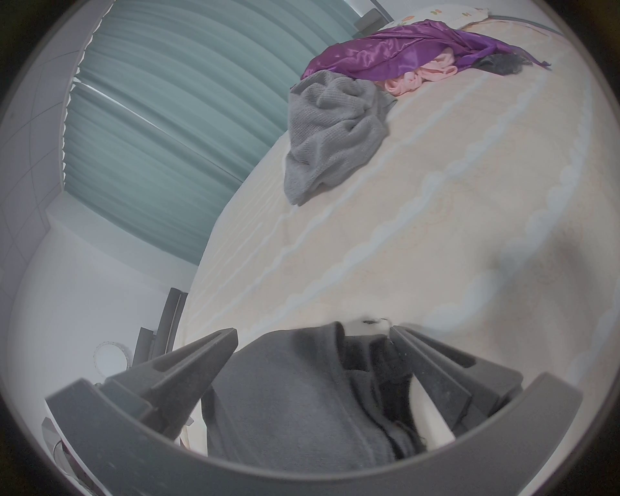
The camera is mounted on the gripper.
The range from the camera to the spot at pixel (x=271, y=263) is 0.244 m.
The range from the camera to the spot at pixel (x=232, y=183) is 1.447 m.
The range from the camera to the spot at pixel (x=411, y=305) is 0.091 m.
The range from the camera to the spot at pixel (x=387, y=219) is 0.131 m.
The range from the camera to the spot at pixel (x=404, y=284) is 0.101 m.
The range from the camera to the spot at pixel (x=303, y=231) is 0.216 m.
